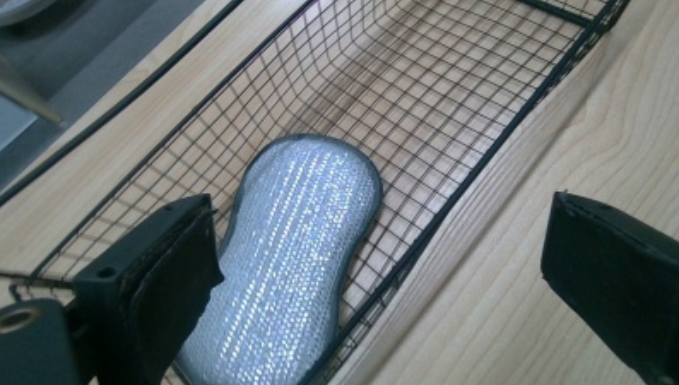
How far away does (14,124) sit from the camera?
1059mm

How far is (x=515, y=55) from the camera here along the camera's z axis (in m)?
0.271

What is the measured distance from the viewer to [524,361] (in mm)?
200

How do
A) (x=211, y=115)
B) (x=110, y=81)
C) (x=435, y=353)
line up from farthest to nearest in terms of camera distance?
(x=110, y=81)
(x=211, y=115)
(x=435, y=353)

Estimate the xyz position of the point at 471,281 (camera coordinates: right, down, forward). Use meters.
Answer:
(0.078, 0.053, 0.220)

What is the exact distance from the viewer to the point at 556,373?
0.195 m

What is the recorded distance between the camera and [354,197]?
0.780 feet

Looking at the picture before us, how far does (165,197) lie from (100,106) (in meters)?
0.132

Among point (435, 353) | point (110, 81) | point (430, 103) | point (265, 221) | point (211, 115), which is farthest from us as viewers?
point (110, 81)

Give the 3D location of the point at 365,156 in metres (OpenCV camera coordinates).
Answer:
(0.017, -0.024, 0.250)

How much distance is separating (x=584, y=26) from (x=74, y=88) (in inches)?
55.50

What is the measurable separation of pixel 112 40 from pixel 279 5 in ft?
3.935

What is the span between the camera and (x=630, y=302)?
6.8cm

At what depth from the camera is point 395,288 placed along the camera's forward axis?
226 mm

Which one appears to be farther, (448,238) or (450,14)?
(450,14)

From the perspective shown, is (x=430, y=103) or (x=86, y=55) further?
(x=86, y=55)

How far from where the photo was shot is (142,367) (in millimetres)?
62

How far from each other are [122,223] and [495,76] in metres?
0.301

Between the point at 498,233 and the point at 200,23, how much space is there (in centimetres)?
32.5

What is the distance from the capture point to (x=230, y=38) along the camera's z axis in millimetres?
340

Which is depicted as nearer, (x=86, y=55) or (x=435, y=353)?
(x=435, y=353)

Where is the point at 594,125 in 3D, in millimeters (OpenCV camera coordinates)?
(165, -43, 239)
